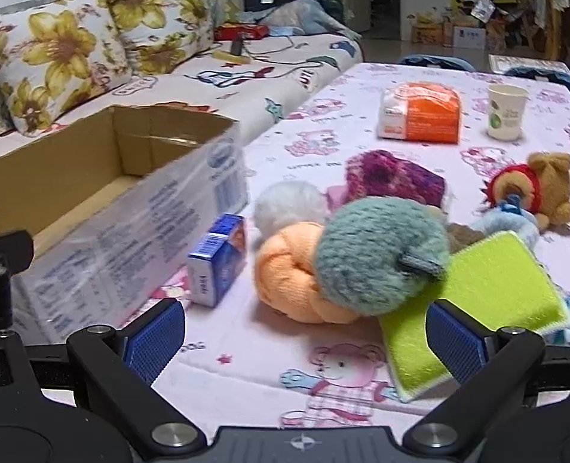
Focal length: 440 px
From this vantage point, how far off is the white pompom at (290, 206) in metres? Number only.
0.379
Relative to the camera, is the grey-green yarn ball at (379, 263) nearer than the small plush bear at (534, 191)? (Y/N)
Y
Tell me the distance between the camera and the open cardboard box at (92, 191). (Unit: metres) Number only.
0.507
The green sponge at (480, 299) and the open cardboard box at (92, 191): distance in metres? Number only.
0.444
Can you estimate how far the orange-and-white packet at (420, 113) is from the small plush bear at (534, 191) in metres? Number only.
0.259
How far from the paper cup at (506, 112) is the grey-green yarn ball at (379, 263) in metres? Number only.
0.463
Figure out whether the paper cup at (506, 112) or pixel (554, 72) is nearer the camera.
paper cup at (506, 112)
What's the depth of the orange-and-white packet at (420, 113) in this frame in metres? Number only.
0.588
